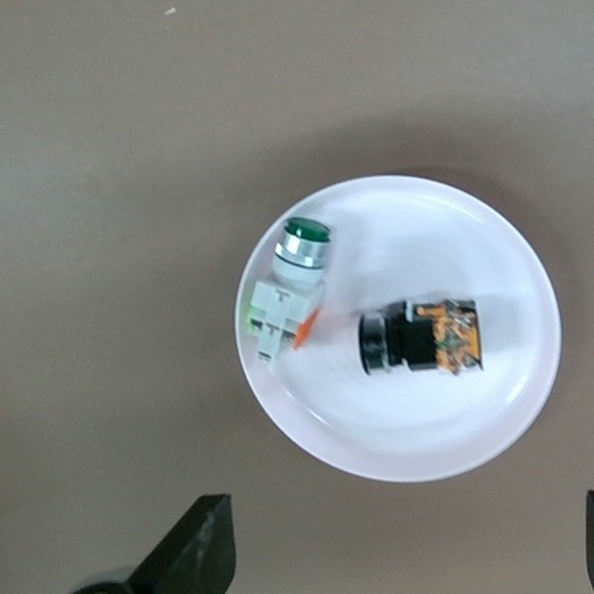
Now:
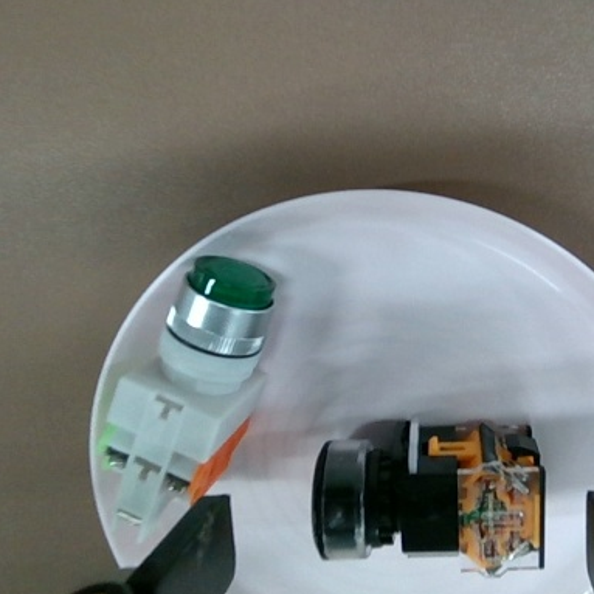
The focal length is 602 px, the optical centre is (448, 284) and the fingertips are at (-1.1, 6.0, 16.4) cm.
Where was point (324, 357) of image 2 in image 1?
[358, 270]
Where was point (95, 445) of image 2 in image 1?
[239, 321]
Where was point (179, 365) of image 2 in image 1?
[284, 273]
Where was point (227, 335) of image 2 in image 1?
[309, 256]
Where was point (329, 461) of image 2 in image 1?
[365, 323]
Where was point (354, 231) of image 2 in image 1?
[370, 199]
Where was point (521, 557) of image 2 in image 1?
[471, 365]
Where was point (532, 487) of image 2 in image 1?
[472, 325]
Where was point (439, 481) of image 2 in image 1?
[423, 325]
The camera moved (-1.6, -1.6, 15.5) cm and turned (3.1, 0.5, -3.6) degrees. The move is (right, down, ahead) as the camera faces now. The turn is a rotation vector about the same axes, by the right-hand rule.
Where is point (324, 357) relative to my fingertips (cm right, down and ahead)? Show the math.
Same point in image 1: (358, 270)
Lens distortion: small
Without the rotation = (358, 270) rotated by (-3.1, -0.5, 3.6) degrees = (353, 297)
Disparity in y = 297 - 357 = -60 px
Pixels from centre = 297 - 284 = 13 px
Depth = (focal length * move down - pixels from centre * move ahead) / disparity = (602 * (-1.6) - 13 * 15.5) / (-60) = (-963.2 - 201.5) / (-60) = -1164.7 / (-60) = 19.4 cm
Right of the camera = (x - centre x) * depth / focal length = (324 - 448) * 19.4 / 602 = -4.0 cm
Down from the camera = (y - centre y) * depth / focal length = (357 - 284) * 19.4 / 602 = 2.4 cm
From the fingertips = (right, down, depth) - fingertips = (-4.0, 2.4, 19.4) - (-1.1, 6.0, 16.4) = (-2.9, -3.6, 3.0) cm
If I closed now, would that point be between the fingertips? no
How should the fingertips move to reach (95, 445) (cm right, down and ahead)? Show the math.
Same point in image 1: (239, 321)
Lens distortion: small
Without the rotation = (239, 321) rotated by (-3.1, -0.5, 3.6) degrees = (229, 340)
Disparity in x = 229 - 95 = 134 px
Pixels from centre = 229 - 448 = -219 px
Depth = (focal length * move right - pixels from centre * move ahead) / disparity = (602 * (-1.6) - (-219) * 15.5) / 134 = (-963.2 - (-3394.5)) / 134 = 2431.3 / 134 = 18.1 cm
Right of the camera = (x - centre x) * depth / focal length = (95 - 448) * 18.1 / 602 = -10.6 cm
Down from the camera = (y - centre y) * depth / focal length = (445 - 284) * 18.1 / 602 = 4.8 cm
From the fingertips = (right, down, depth) - fingertips = (-10.6, 4.8, 18.1) - (-1.1, 6.0, 16.4) = (-9.5, -1.2, 1.7) cm
If I closed now, would that point be between the fingertips? no
